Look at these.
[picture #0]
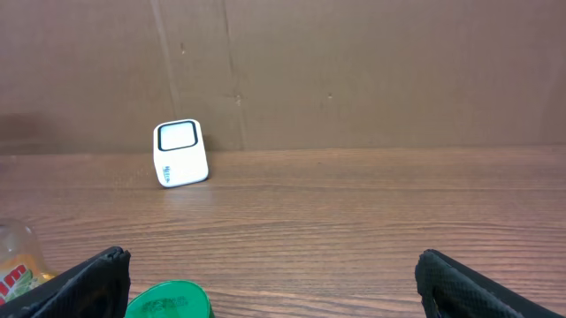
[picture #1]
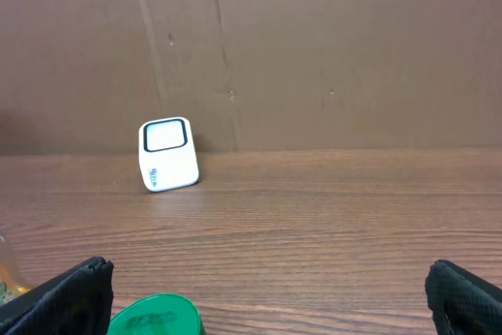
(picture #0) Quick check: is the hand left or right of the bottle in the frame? right
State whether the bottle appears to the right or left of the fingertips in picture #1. left
